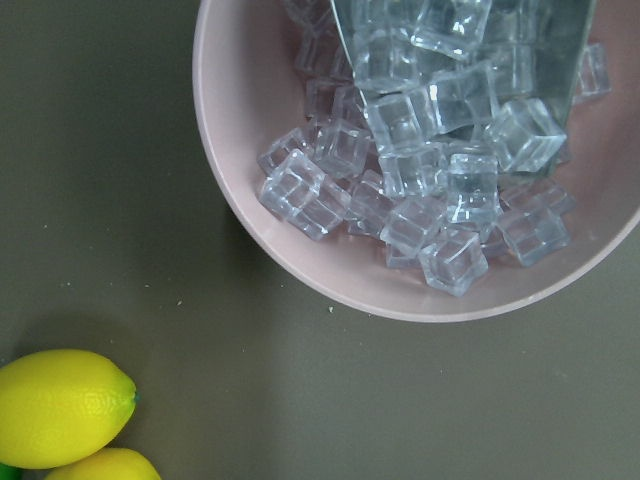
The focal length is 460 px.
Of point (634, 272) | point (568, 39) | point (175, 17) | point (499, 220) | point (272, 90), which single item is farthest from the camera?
point (634, 272)

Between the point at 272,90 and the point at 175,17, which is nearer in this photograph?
the point at 272,90

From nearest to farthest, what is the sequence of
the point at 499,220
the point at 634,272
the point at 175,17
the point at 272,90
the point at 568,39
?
the point at 568,39, the point at 499,220, the point at 272,90, the point at 175,17, the point at 634,272

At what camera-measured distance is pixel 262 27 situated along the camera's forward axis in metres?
0.23

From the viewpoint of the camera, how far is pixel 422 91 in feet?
0.64

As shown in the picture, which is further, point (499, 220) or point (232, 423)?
point (232, 423)

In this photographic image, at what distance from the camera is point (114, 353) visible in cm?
31.4

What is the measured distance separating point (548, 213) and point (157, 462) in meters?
0.30

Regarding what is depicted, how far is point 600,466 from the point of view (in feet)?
1.05

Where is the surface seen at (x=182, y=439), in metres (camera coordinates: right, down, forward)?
(-0.097, 0.142, 0.324)

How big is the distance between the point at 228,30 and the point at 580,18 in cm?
14.2

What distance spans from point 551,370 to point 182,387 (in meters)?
0.25

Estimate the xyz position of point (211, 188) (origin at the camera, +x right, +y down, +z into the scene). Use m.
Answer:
(-0.069, -0.032, 0.292)

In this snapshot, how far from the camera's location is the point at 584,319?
0.30 m

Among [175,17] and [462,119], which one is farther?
[175,17]

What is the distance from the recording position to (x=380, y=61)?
195mm

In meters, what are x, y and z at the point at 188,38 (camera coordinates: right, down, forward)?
(-0.079, -0.120, 0.276)

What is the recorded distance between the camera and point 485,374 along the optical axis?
311mm

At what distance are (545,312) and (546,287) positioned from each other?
0.382 feet

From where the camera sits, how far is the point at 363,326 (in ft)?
1.01

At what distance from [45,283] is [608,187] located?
1.097ft

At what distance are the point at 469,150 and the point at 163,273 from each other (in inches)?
8.08

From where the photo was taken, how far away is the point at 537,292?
0.20m
